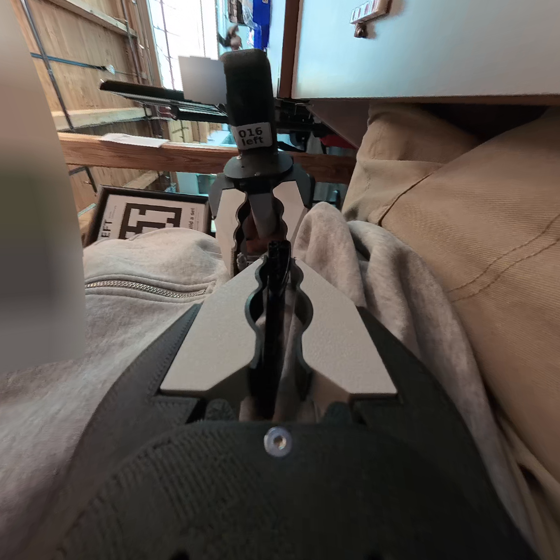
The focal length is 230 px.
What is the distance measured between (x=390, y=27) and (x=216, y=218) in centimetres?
18.6

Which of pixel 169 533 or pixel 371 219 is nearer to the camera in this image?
pixel 169 533

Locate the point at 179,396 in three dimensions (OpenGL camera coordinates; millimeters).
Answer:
(-27, -31, -63)

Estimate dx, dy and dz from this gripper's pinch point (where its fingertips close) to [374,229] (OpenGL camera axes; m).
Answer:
(0.062, 0.018, -0.002)

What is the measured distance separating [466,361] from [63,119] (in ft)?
14.241

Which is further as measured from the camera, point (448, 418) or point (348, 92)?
point (348, 92)

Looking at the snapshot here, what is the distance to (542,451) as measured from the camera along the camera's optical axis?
0.088 meters

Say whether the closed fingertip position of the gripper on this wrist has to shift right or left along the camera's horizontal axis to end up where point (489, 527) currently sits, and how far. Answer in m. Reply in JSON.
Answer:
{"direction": "right", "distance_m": 0.035}

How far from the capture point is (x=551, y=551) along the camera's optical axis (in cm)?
7.9

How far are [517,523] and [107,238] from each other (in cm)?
78.5

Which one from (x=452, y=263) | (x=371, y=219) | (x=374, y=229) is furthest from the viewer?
(x=371, y=219)

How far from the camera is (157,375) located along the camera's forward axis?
0.067m

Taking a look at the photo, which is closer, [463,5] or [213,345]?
[213,345]

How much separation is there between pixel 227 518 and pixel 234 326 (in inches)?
1.99

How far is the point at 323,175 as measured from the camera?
1880 millimetres

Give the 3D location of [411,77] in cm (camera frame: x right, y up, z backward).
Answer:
(7.9, 12.1, -14.1)

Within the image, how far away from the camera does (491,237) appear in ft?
0.383

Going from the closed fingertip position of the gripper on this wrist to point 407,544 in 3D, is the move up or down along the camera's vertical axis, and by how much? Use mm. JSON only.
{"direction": "down", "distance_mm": 57}

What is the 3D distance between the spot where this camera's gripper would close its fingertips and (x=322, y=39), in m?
0.385

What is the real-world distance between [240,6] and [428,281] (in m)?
3.022

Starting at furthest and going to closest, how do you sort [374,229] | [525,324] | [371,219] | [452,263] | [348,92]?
1. [348,92]
2. [371,219]
3. [374,229]
4. [452,263]
5. [525,324]

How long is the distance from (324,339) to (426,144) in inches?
8.73

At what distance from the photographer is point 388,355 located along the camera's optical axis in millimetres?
74

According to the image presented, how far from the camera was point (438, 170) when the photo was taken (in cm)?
16.7

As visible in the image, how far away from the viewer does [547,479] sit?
0.084 m

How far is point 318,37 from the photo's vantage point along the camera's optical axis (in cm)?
36.1

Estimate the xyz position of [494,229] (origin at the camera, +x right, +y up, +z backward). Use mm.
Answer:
(106, 25, -116)
